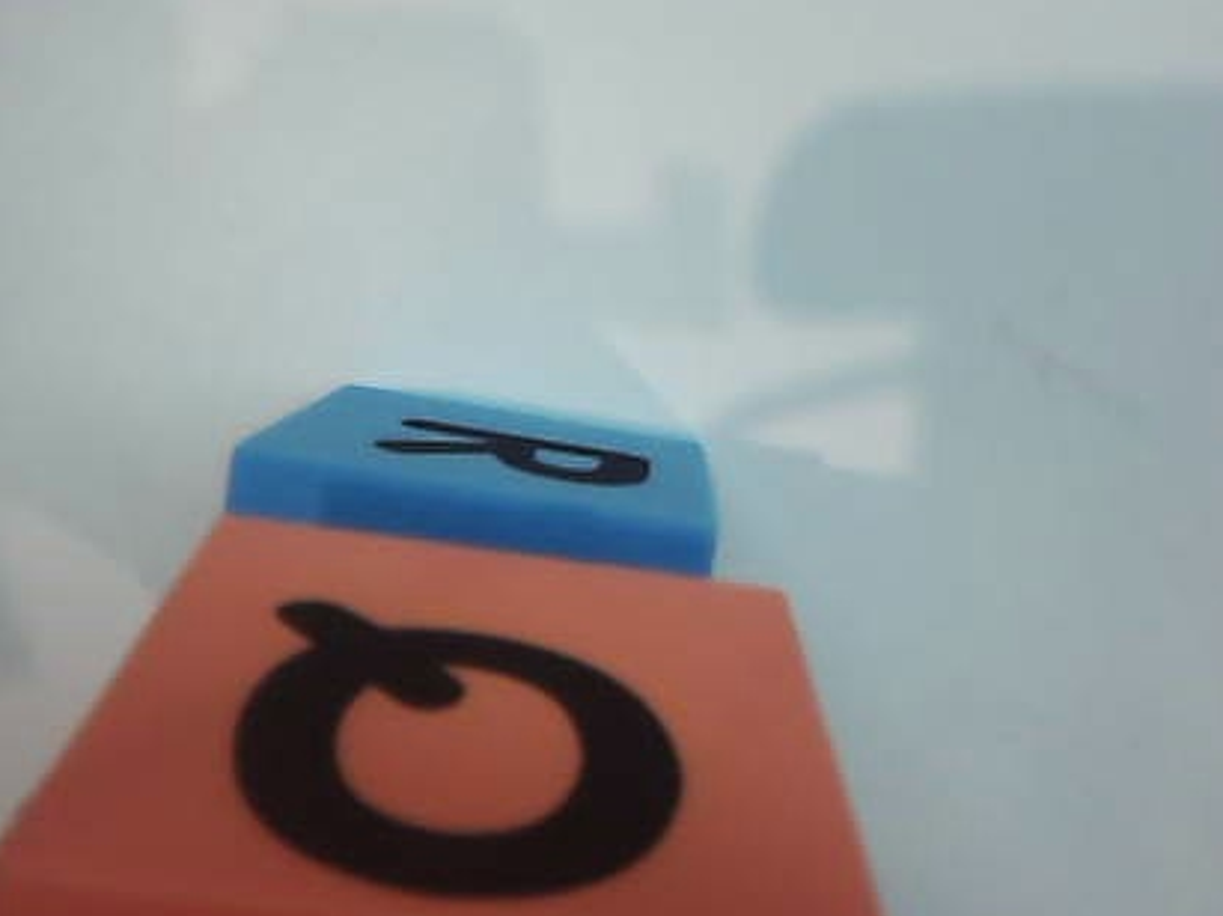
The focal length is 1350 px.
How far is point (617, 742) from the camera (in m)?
0.09
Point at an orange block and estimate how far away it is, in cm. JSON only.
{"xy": [441, 852], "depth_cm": 7.8}
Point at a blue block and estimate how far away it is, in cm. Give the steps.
Position in the image: (483, 483)
Edges: (244, 441), (716, 504)
Size in the image = √((716 − 244)² + (504 − 441)²) = 476 px
True size ≈ 5.0 cm
Distance from the camera = focal length × true size ÷ size in the image = 1350 × 5.0 ÷ 476 = 14.2 cm
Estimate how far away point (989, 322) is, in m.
0.17
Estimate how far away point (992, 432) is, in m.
0.18
